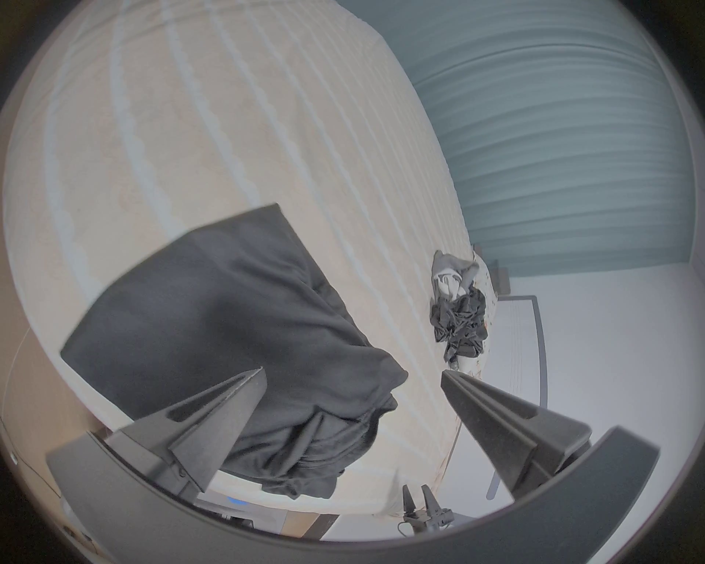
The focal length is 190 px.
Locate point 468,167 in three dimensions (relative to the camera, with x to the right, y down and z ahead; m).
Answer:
(0.851, -0.831, 1.125)

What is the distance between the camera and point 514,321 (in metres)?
1.041

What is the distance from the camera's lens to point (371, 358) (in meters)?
0.237

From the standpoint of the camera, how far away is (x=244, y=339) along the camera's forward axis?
13.5 cm

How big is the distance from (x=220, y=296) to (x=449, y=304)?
0.470m

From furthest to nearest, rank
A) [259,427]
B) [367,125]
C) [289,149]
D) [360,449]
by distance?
[367,125] → [360,449] → [289,149] → [259,427]

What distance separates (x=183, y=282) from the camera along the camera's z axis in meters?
0.107

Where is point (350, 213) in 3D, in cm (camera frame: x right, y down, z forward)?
(-0.1, -9.8, 26.3)

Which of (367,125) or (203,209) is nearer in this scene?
(203,209)

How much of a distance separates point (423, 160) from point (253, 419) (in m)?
0.774

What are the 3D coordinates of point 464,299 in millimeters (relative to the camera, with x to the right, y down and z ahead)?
(295, 46, 454)

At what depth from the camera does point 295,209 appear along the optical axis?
0.641ft

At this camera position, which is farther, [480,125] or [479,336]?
[480,125]

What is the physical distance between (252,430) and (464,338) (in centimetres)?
64.2

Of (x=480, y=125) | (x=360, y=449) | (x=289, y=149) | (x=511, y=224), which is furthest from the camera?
(x=511, y=224)

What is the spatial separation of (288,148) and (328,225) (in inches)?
4.13

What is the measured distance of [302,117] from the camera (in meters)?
0.203

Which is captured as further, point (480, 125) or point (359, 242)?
point (480, 125)

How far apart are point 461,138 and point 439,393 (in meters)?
1.532

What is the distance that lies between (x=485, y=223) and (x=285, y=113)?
162.8 centimetres

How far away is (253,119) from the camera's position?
154mm

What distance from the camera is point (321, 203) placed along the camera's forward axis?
22.3 centimetres

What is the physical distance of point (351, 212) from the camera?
0.866 feet
